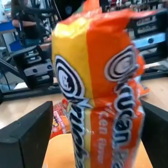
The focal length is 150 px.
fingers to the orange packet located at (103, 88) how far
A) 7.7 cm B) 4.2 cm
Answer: B
